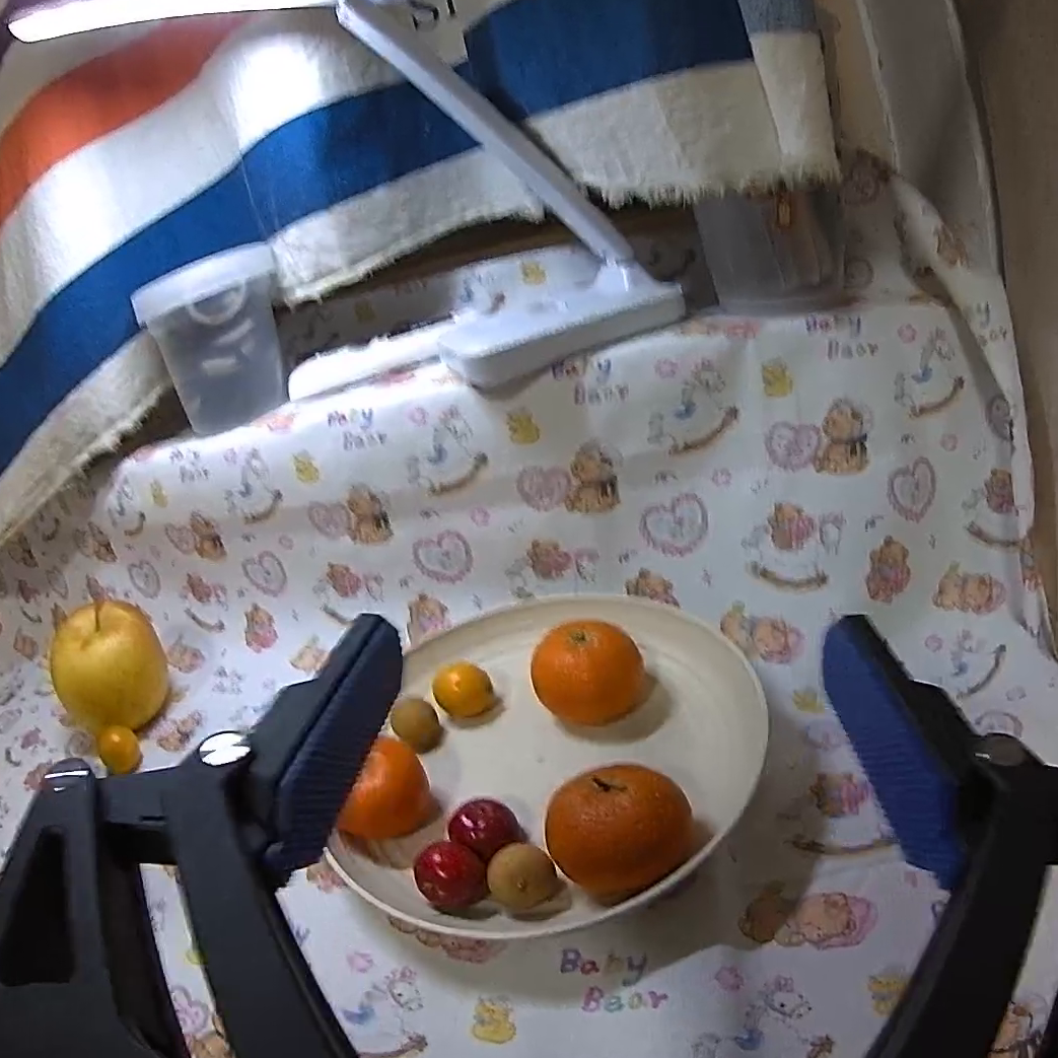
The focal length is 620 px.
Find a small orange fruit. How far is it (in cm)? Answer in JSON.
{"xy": [588, 677], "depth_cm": 25.0}
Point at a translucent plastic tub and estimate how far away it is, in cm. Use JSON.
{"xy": [210, 319], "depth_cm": 31.6}
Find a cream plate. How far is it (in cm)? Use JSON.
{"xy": [701, 726], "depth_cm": 24.6}
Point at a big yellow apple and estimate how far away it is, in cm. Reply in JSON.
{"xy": [109, 666], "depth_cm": 26.2}
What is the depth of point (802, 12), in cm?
18.5
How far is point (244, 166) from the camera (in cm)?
32.0
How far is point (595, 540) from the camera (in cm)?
33.3
